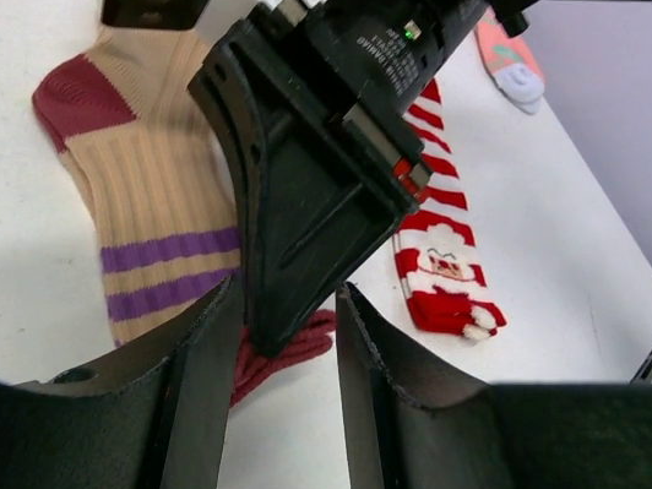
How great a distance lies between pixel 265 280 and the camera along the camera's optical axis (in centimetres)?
18.8

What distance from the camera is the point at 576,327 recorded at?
456 millimetres

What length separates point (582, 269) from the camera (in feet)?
1.689

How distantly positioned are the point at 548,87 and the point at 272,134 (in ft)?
2.131

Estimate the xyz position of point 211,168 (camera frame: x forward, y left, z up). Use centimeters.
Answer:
(26.5, 6.4, 4.3)

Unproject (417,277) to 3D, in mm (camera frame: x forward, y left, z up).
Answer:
(334, -63, -23)

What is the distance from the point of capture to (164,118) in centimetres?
25.5

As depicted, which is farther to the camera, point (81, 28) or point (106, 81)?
point (81, 28)

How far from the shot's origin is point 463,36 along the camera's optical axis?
0.240 m

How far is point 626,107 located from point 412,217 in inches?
18.65

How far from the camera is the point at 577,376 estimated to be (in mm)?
421

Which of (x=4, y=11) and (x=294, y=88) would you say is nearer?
(x=294, y=88)

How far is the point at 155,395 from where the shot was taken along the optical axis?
0.068m

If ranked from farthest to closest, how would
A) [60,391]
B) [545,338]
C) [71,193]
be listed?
[545,338]
[71,193]
[60,391]

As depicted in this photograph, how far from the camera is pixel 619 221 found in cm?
64.0

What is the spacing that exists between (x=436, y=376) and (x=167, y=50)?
0.248 m

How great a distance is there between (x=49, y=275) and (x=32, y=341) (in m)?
0.030

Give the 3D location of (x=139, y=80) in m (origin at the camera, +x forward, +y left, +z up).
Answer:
(0.248, 0.100, 0.087)

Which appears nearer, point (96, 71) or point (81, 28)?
point (96, 71)

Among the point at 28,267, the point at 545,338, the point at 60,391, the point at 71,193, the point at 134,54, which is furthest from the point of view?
the point at 545,338

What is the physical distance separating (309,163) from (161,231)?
9.1 centimetres

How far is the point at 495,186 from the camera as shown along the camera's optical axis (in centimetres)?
47.8

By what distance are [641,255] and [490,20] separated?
1.218 feet
